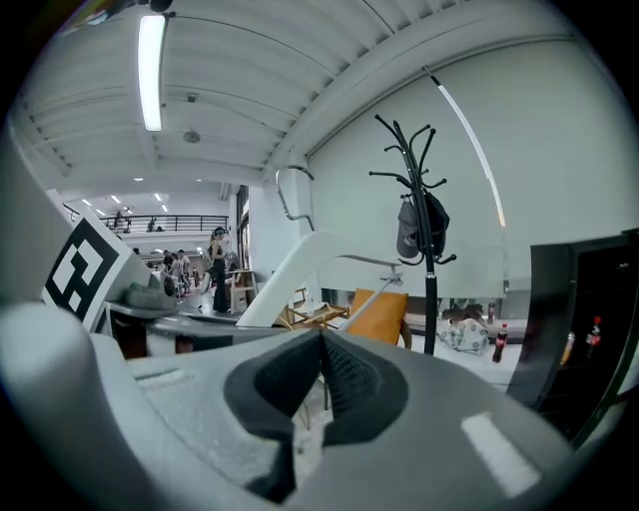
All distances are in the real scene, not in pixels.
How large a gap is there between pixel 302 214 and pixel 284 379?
1.91m

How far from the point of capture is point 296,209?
1.86 metres

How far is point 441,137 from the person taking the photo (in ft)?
2.44

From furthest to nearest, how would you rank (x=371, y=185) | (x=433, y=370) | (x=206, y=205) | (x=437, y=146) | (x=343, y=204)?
(x=206, y=205) → (x=343, y=204) → (x=371, y=185) → (x=437, y=146) → (x=433, y=370)

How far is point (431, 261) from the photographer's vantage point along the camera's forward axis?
548 millimetres

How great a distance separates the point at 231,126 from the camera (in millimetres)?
1536

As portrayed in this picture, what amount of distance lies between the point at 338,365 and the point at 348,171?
1.68m

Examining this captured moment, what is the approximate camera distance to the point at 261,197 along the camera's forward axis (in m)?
2.95

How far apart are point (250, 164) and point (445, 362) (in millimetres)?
3244

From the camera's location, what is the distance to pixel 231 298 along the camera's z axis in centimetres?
239.6

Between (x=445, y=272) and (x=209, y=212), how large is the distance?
6.32 m

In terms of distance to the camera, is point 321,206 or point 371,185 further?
point 321,206

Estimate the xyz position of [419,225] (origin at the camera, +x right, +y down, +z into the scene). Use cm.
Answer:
(42.8, -12.6, 58.2)

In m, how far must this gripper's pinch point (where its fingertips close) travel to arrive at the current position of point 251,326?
0.05

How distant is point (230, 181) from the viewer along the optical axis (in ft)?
8.04

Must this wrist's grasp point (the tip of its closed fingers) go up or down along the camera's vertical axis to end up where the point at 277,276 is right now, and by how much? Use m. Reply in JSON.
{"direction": "up", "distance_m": 0.031}

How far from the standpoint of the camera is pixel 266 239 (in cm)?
272.2

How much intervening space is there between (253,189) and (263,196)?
95.1 cm

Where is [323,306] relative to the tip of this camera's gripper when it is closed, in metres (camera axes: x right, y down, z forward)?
(0.031, 0.417, 1.186)

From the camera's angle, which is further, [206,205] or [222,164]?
[206,205]

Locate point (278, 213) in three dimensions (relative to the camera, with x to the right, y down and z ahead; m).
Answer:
(-0.681, -0.645, 2.282)

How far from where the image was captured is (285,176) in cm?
208.6

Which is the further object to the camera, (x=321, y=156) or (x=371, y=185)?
(x=321, y=156)

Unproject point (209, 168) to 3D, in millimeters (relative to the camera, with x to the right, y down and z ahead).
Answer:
(-2046, -1568, 2159)

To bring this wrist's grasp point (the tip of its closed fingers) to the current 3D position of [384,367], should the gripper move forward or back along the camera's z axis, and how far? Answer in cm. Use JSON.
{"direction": "back", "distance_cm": 4.9}

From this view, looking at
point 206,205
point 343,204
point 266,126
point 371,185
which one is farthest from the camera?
point 206,205

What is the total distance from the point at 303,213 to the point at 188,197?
522.4 centimetres
